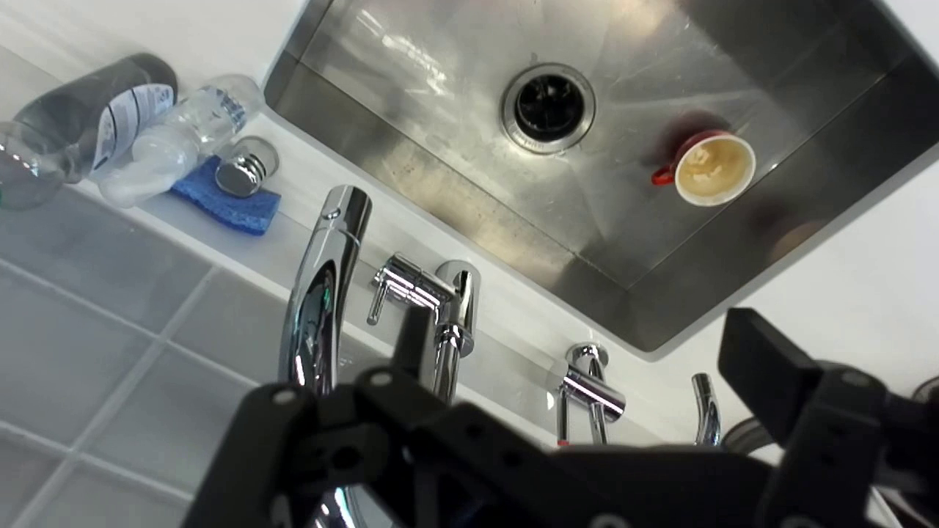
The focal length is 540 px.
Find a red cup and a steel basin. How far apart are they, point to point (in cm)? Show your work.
Red cup: pixel (711, 171), depth ≈ 69.0 cm
Steel basin: pixel (645, 67), depth ≈ 64.5 cm
Offset in the image plane ≈ 15.4 cm
Depth offset = 69.0 - 64.5 = 4.5 cm
Straight-line distance = sqrt(offset in the image plane^2 + depth offset^2) = sqrt(15.4^2 + 4.5^2) = 16.0 cm
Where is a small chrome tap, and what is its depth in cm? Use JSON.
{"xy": [592, 389], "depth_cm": 60.7}
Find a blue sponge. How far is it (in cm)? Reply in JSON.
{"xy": [227, 202], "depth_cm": 50.6}
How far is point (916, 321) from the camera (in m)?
0.63
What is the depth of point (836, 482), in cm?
7.9
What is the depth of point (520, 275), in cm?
62.5
